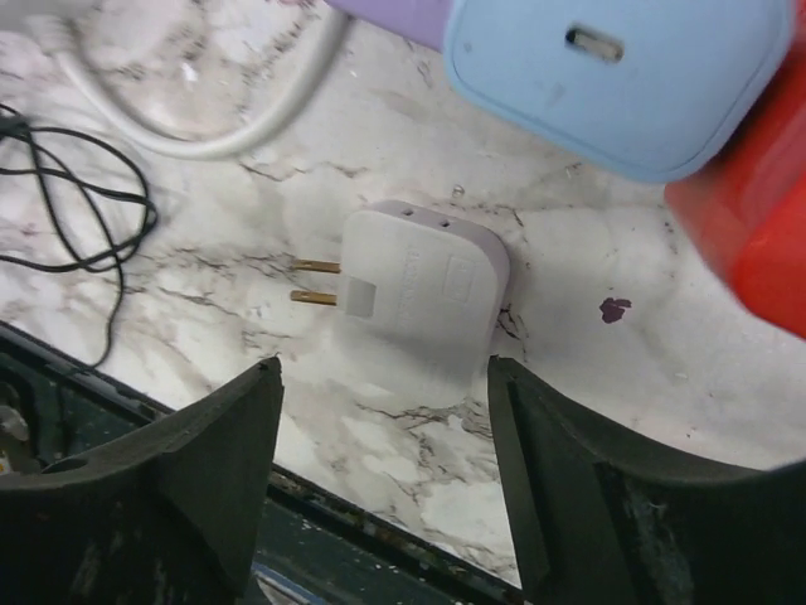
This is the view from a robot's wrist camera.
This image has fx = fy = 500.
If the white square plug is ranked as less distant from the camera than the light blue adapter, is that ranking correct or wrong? wrong
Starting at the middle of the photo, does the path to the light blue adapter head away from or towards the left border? away from
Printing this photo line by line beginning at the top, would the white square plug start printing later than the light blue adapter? yes
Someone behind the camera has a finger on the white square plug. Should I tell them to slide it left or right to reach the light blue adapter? right
